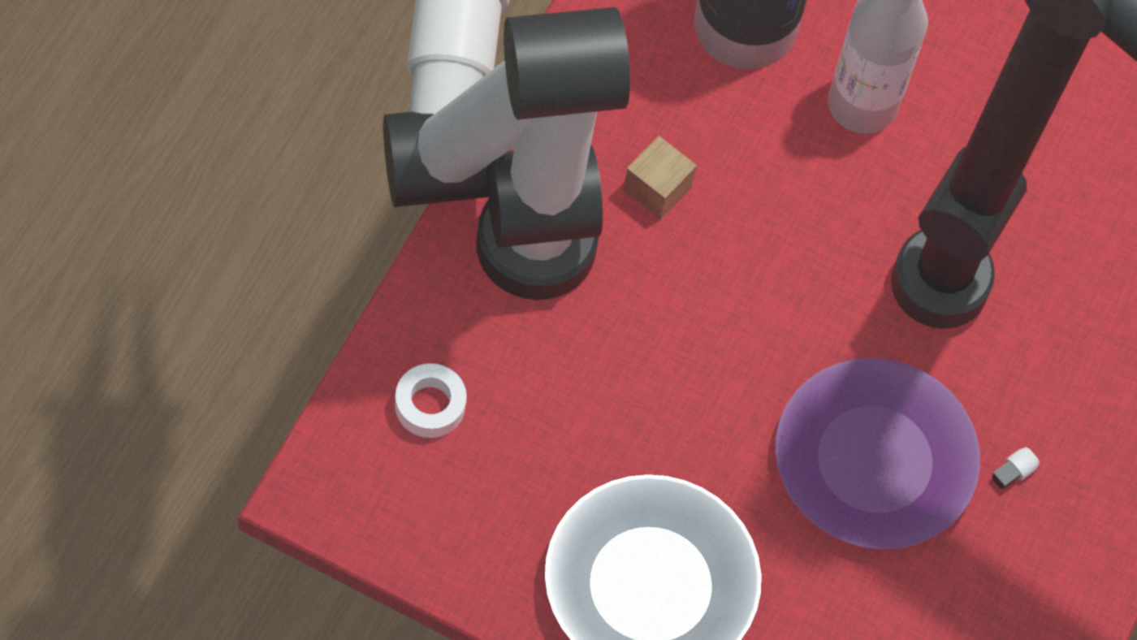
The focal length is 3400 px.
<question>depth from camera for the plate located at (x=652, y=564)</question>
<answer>~2.64 m</answer>
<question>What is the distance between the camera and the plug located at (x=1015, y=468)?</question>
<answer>~2.69 m</answer>
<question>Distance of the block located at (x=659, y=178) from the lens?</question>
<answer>~2.74 m</answer>
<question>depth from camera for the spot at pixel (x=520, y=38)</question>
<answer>~2.43 m</answer>
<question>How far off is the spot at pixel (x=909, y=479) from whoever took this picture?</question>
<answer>~2.69 m</answer>
